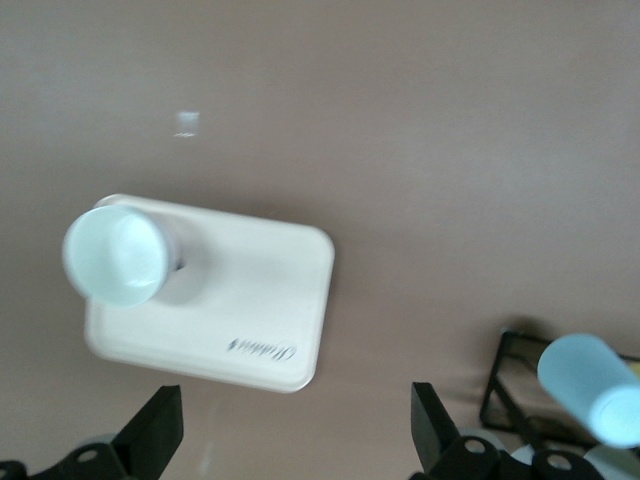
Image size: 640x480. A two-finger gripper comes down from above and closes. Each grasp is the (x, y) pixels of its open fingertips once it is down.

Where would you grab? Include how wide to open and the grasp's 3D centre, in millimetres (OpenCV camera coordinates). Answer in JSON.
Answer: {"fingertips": [[514, 452], [532, 401]], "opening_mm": 59, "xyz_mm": [205, 188, 395]}

